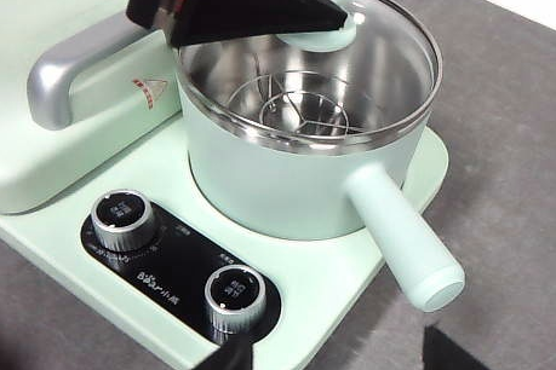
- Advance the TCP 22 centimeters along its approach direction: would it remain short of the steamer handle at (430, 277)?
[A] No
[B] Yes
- A
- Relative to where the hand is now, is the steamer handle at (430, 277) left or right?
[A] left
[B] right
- B
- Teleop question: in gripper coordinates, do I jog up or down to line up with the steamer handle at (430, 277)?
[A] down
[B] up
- A
